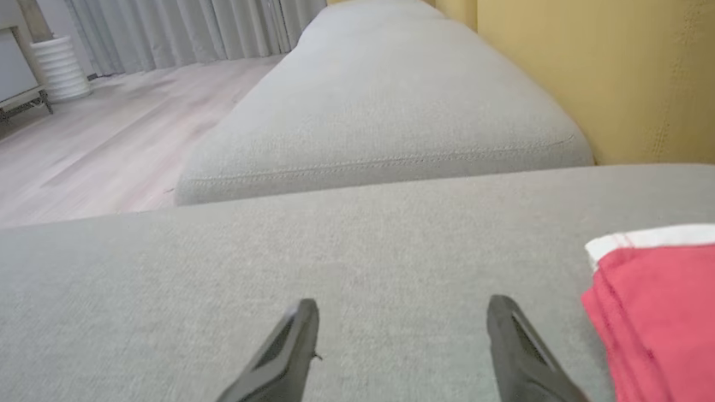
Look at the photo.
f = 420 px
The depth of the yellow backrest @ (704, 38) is 40 cm.
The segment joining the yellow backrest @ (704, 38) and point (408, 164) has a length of 32 cm.
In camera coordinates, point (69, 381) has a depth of 20 cm.
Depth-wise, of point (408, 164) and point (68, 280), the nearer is point (68, 280).
